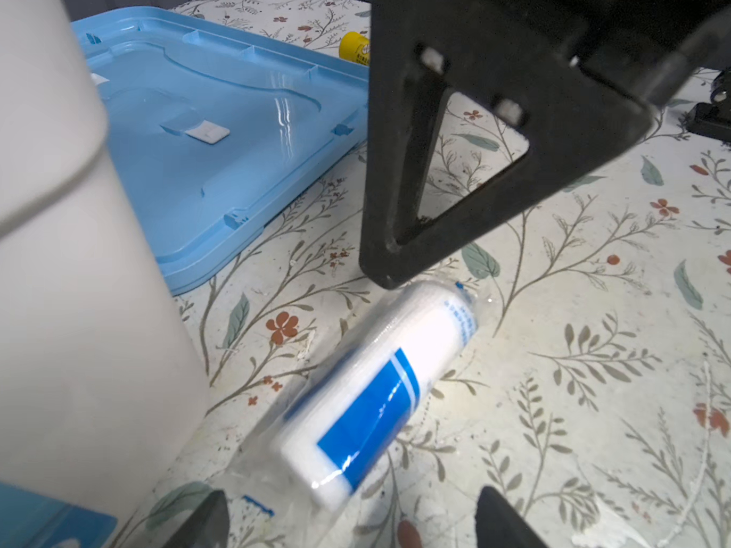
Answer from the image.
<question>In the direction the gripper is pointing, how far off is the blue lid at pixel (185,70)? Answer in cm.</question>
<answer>~30.7 centimeters</answer>
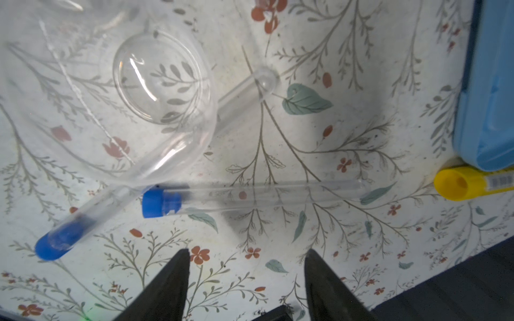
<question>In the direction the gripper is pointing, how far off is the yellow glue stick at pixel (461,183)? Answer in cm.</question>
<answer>~5.8 centimeters</answer>
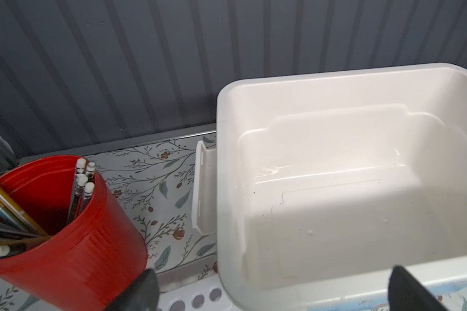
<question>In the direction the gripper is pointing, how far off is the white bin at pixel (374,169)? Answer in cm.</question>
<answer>~30.8 centimeters</answer>
